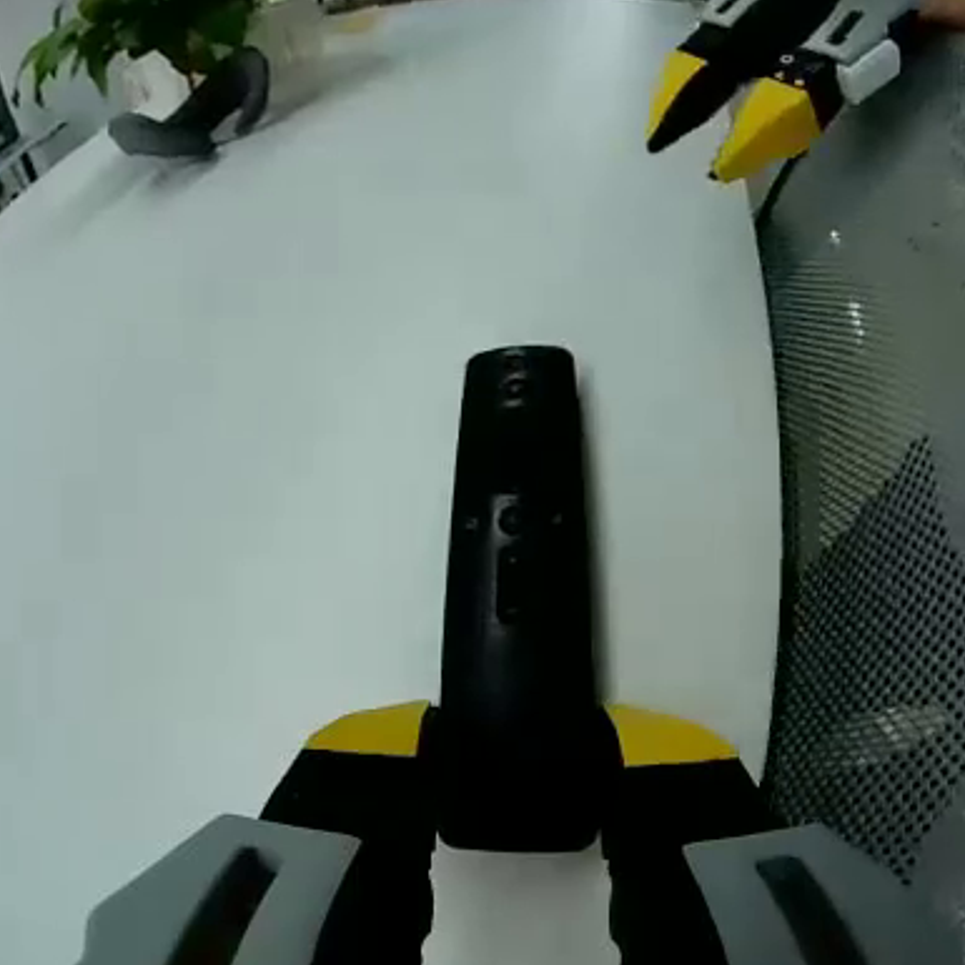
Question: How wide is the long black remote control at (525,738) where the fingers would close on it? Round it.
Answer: 3 centimeters

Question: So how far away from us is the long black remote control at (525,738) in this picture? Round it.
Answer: 10 centimeters

